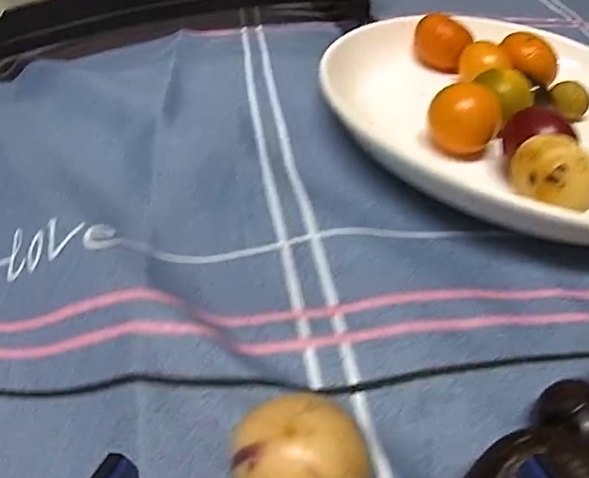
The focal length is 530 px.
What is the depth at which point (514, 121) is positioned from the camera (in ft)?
0.785

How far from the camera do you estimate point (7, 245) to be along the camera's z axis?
0.776ft

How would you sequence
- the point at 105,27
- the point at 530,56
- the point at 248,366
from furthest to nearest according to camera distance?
the point at 105,27
the point at 530,56
the point at 248,366

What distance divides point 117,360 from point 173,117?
0.577 feet

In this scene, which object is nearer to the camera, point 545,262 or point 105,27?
point 545,262

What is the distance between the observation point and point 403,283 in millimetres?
210

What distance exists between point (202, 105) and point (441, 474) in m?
0.255

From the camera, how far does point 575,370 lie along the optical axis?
178 mm

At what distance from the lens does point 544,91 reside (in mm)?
299

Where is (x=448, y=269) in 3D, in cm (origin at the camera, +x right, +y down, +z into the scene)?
(6.5, 1.2, 21.7)

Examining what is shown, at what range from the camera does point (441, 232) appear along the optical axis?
9.36 inches

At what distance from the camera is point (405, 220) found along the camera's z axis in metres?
0.242

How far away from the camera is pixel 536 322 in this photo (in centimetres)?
19.6

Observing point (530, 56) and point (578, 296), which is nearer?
point (578, 296)

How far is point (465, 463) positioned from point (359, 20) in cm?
34.7

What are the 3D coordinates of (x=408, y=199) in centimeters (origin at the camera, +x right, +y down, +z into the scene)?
(5.5, -2.0, 25.4)

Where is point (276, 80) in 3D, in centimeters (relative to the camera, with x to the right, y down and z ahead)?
(-1.3, -10.9, 35.5)

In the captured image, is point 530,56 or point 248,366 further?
point 530,56

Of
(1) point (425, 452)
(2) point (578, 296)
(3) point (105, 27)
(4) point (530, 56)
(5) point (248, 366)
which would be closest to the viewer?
(1) point (425, 452)

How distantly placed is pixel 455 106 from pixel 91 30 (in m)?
0.310

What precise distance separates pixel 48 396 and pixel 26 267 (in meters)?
0.070

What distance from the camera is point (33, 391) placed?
0.586ft

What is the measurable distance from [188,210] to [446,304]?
0.417ft
